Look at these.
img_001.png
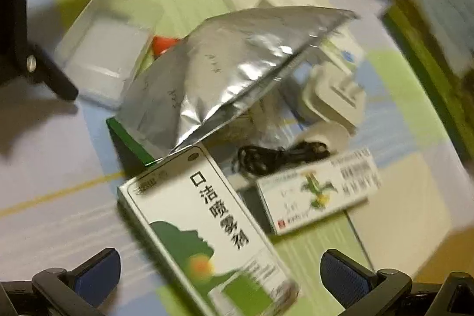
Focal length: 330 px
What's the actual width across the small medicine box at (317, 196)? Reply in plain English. Best guess: 4.3 centimetres.
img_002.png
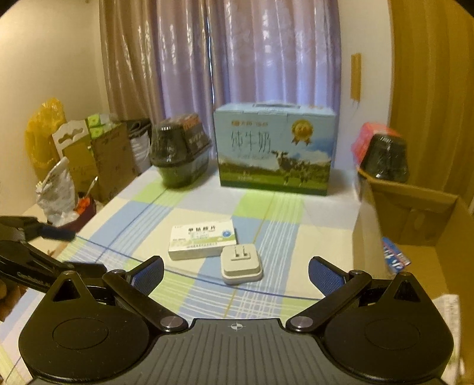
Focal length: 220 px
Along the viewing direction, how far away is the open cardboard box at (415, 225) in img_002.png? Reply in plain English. 32.4 centimetres, roughly.
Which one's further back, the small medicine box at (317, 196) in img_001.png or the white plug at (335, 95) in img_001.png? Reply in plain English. The white plug.
